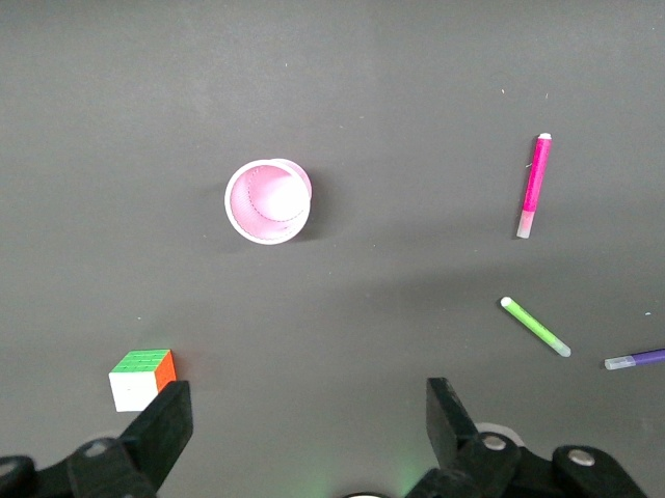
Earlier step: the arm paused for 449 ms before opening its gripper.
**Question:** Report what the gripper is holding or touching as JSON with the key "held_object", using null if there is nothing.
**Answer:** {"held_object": null}

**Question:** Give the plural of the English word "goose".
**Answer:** Geese

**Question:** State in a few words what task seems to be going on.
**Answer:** Possibly putting markers in a cup

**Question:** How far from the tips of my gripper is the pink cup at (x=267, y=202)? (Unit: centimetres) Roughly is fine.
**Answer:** 39

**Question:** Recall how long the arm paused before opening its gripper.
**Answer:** 449 ms

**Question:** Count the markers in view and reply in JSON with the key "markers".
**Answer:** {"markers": 3}

